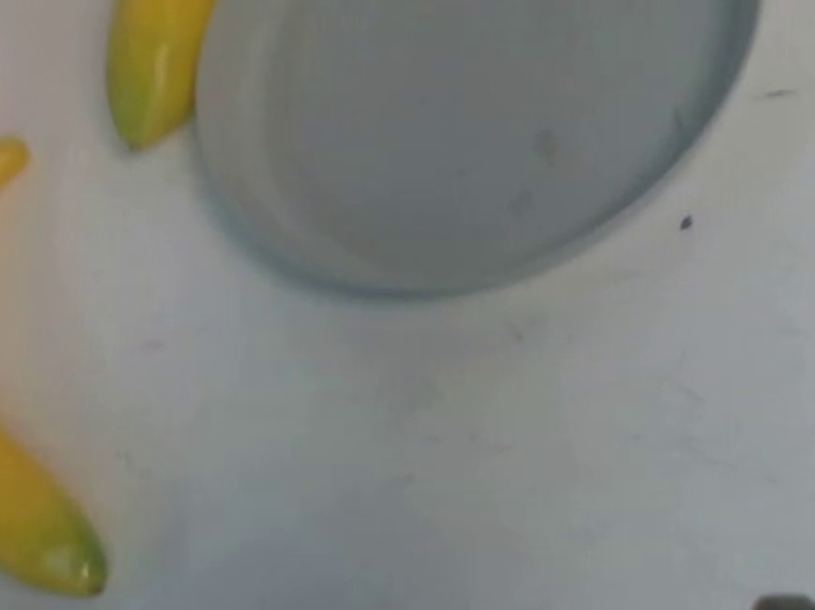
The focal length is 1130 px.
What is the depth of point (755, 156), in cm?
34.4
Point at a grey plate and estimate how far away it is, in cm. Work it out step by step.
Pixel: (461, 131)
Opposite edges: (197, 149), (686, 149)
Size in pixels = 686 − 197 = 489 px
True size ≈ 17.2 cm
Distance from the camera = focal length × true size ÷ size in pixels = 1130 × 17.2 ÷ 489 = 39.7 cm
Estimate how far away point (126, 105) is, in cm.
40.7
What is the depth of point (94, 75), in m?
0.450
